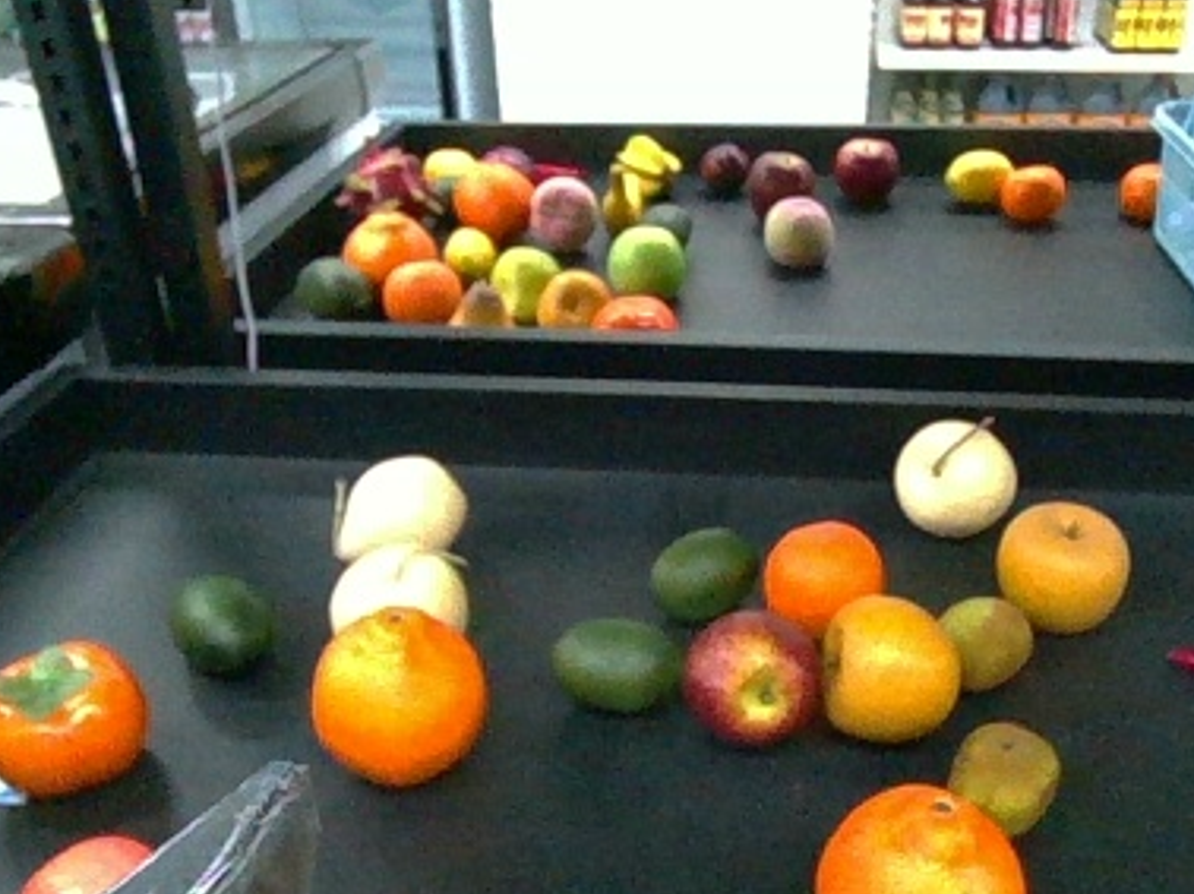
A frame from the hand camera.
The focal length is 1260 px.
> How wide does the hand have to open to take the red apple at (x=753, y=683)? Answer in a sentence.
The real width of the red apple at (x=753, y=683) is roughly 8 centimeters.
